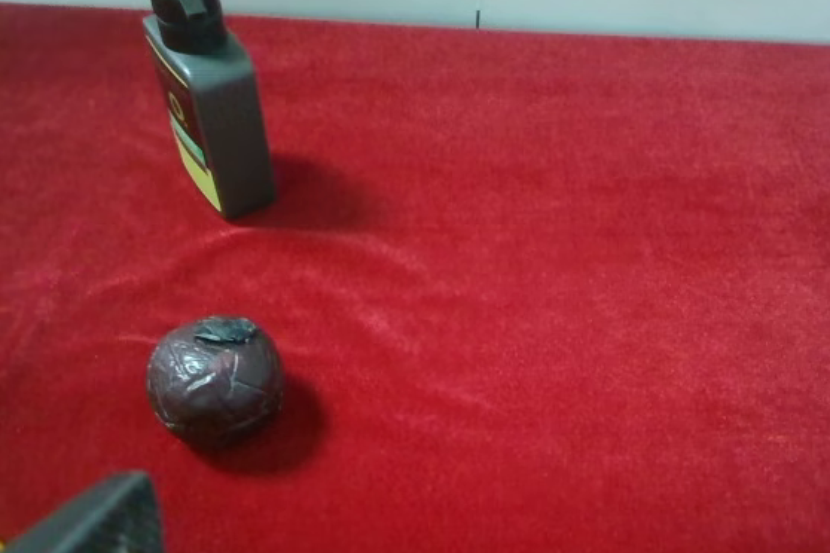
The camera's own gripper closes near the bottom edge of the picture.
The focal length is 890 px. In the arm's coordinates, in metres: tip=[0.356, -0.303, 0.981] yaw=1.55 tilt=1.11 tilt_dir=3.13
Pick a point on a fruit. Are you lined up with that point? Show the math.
Fruit: at (216, 373)
Where the gripper would land if lowered vertically: below the picture
Offset right in the picture: about -0.120 m
Offset up in the picture: about 0.175 m
Picture right, in the arm's axes = (cos(yaw), sin(yaw)) = (cos(1.55), sin(1.55)) = (0.021, 1.000)
Picture up, in the arm's axes = (-sin(yaw), cos(yaw)) = (-1.000, 0.021)
Move = offset right * picture right + offset up * picture up = -0.120 * (0.021, 1.000) + 0.175 * (-1.000, 0.021) = (-0.178, -0.116) m
New position = tip + move = (0.356, -0.303) + (-0.178, -0.116) = (0.178, -0.419) m
Distance to move = sqrt((-0.178)^2 + (-0.116)^2) = 0.212 m
Lined up (within 0.02 m)? 0.212 >= 0.02, so no
